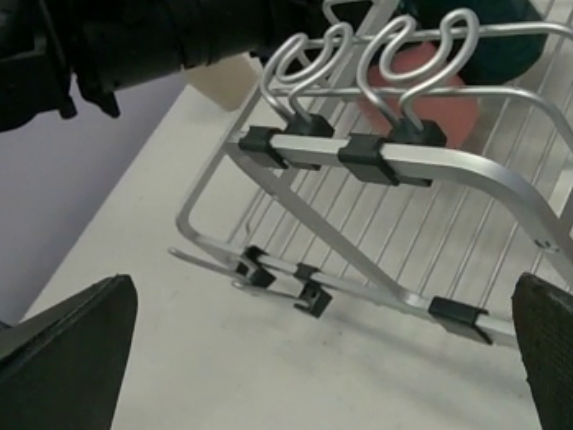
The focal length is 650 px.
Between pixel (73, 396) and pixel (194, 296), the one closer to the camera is pixel (73, 396).
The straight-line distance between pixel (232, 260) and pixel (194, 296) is ten centimetres.
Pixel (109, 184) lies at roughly ninety-three centimetres from the camera.
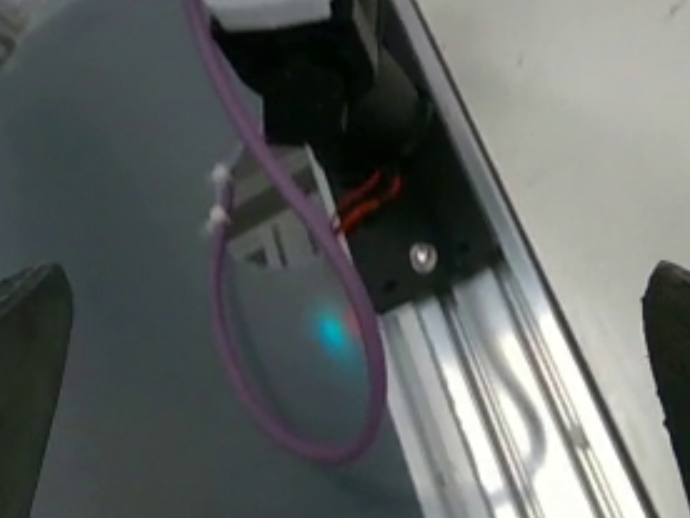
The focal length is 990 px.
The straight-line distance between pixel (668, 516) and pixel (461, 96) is twenty-four centimetres.
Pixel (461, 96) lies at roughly fifty-two centimetres from the camera.
